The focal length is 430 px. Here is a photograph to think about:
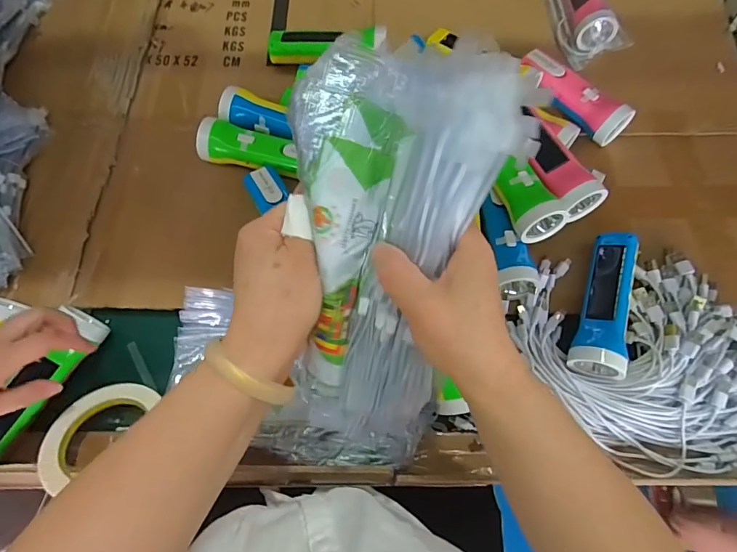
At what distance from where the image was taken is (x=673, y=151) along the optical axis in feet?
1.844

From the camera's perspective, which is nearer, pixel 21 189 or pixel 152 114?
pixel 21 189

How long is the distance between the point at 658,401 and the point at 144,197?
0.631 meters

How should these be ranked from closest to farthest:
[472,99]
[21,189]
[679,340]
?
[472,99] → [679,340] → [21,189]

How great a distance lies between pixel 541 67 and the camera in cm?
56.7

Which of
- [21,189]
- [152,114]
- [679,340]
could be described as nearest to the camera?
[679,340]

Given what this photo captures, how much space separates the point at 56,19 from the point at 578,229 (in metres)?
0.768

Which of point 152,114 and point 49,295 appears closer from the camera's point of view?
point 49,295

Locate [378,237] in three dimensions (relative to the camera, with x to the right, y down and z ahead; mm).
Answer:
(7, -26, 288)

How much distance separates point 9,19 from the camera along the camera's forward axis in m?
0.562

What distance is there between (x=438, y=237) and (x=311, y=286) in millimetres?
86

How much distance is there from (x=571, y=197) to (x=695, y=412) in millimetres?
249

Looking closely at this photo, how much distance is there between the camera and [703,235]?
0.514m

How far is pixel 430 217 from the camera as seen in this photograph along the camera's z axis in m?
0.257

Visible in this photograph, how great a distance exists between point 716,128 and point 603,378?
39.8 centimetres

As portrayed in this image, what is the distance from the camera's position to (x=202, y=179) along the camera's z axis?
55.8 cm

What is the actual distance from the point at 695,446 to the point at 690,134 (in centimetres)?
39.9

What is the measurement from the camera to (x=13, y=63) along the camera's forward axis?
1.914 ft

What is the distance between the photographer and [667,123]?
0.576 meters

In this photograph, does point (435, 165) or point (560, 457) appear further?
point (560, 457)

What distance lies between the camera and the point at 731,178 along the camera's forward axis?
1.780 ft

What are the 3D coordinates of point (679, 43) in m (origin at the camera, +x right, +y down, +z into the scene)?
(0.443, -0.332, 0.611)

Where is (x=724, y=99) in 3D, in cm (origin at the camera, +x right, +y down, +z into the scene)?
(49.0, -24.3, 59.1)
